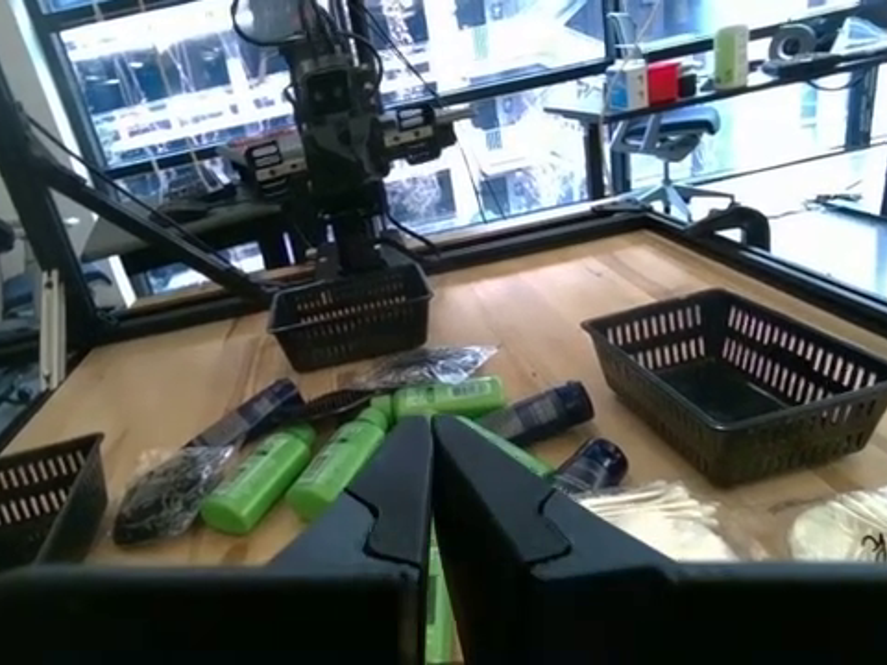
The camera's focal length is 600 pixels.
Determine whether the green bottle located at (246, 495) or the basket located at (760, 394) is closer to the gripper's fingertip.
The green bottle
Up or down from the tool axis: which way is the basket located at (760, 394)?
Down
